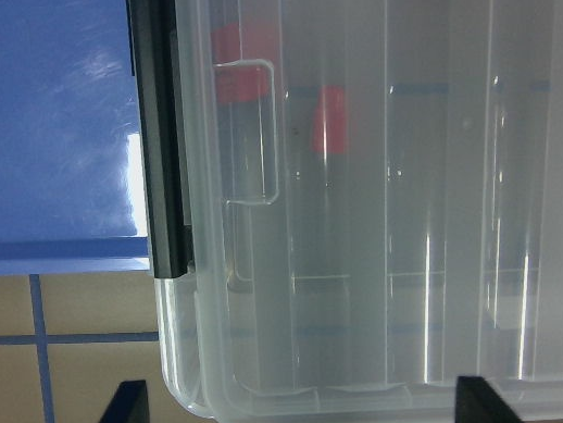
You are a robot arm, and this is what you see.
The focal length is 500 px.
Can you see whether pixel <161, 57> or pixel <62, 396> is farther from the camera? Answer: pixel <62, 396>
What distance is pixel <282, 411> from the camera at? Round it. Answer: 0.33 m from the camera.
how about pixel <55, 306>, is it farther than 0.3 m from the camera
Return a boolean. Answer: true
Pixel <51, 151> is how far from the camera? Round it. Answer: Pixel <51, 151> sits about 0.46 m away.
the camera and pixel <157, 214> less than 0.6 m apart? Return a boolean. Answer: true
In this photo, does pixel <207, 380> lie less than 0.5 m from the point the shot was taken from? Return a boolean. Answer: true
